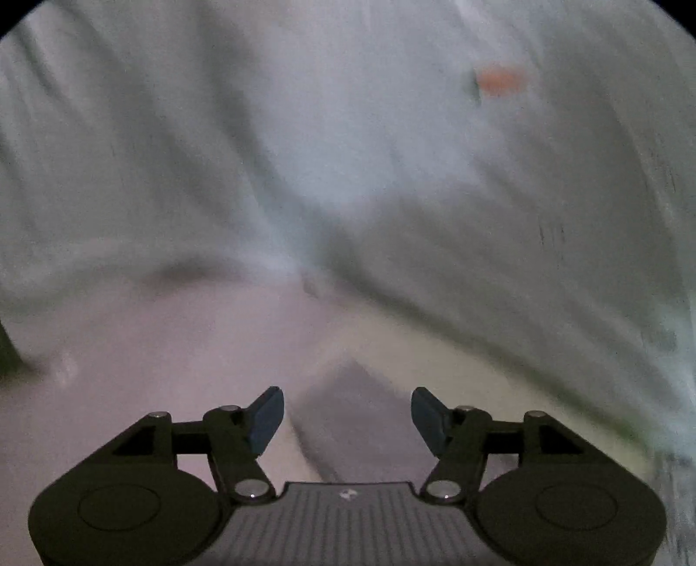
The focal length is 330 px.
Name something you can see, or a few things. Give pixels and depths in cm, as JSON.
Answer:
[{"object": "pale sheet", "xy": [348, 153], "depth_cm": 37.8}]

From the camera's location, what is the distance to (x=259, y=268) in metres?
0.473

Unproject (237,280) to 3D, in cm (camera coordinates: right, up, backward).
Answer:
(-15.8, 0.5, -45.3)

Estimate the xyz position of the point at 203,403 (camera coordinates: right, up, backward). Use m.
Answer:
(-0.146, -0.119, -0.291)

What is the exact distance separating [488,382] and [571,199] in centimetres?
24.7

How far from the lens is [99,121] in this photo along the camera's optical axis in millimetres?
265

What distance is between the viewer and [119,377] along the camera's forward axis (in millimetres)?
255

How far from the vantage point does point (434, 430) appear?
0.100 meters

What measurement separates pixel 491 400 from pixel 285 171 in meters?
0.386

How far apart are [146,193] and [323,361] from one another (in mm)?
309

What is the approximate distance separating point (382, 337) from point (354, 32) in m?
0.386

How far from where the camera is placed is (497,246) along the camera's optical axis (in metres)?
0.359

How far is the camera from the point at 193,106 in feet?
1.057

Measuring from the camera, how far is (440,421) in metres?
0.096

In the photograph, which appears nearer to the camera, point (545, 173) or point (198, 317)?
point (545, 173)

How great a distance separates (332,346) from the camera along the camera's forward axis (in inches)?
15.24
